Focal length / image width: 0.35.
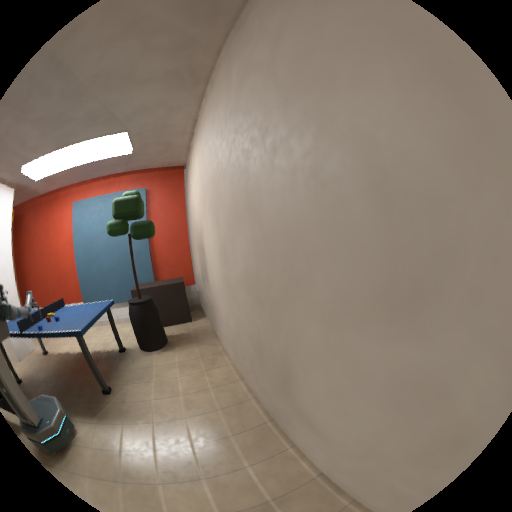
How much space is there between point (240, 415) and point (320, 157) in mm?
1670

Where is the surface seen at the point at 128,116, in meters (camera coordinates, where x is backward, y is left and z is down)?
(-1.410, 1.649, -1.804)

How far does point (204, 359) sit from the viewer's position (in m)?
1.869

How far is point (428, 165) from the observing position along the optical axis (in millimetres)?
171

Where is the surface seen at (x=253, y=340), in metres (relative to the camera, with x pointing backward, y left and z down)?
(-1.046, 0.016, 0.529)

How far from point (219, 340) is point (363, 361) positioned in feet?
7.627

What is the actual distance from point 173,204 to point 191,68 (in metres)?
2.723

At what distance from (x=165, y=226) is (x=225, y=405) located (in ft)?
10.805

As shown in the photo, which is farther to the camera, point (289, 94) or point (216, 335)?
point (216, 335)

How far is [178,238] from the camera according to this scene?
11.383 ft

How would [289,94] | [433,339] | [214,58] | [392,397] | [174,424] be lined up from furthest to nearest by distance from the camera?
[214,58]
[174,424]
[289,94]
[392,397]
[433,339]

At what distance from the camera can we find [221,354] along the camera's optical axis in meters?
1.972

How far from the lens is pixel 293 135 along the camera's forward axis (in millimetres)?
458

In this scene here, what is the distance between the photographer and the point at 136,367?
1.580 m

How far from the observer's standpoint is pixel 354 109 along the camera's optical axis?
10.21 inches

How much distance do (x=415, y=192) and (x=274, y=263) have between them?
538mm

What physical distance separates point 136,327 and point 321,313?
241.9 centimetres

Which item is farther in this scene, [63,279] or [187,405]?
[63,279]

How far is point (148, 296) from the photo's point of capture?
220.9cm

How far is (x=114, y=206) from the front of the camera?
1.785 m

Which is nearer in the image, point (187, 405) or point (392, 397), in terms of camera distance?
point (392, 397)

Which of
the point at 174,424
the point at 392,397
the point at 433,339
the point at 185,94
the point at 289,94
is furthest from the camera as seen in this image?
the point at 185,94

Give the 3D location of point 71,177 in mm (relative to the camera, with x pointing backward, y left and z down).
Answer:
(-2033, 3782, -1609)
